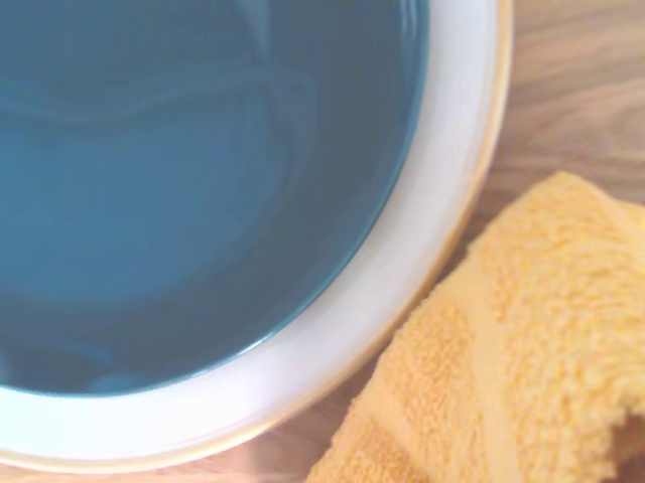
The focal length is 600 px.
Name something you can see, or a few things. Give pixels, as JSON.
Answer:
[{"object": "blue plate", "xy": [203, 181]}, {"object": "crumpled yellow towel", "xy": [524, 343]}, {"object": "larger cream plate", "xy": [403, 292]}]

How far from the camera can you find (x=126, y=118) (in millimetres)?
201

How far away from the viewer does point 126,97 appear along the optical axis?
20.0 cm
